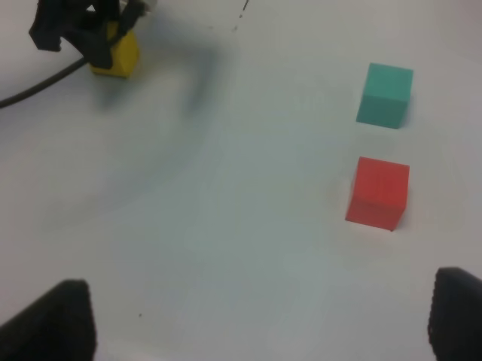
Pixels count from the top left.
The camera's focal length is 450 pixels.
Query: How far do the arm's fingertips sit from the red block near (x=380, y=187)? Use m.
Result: 0.256 metres
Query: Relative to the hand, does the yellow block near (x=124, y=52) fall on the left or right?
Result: Left
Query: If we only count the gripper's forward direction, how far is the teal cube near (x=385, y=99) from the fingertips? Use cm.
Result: 30.4 centimetres
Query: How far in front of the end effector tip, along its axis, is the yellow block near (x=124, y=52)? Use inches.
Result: 14.7 inches
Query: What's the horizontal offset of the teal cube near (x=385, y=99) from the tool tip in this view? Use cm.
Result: Right 12.7 centimetres
